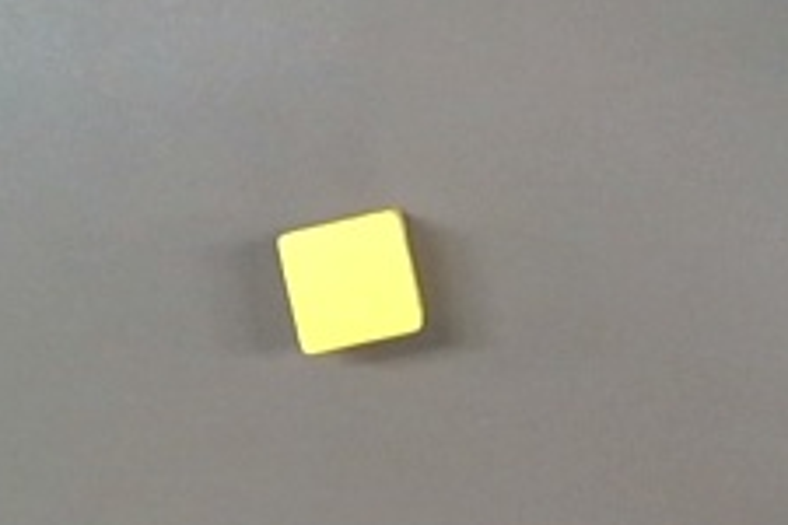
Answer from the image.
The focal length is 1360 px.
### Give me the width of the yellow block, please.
0.050m

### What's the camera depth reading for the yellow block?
0.539m

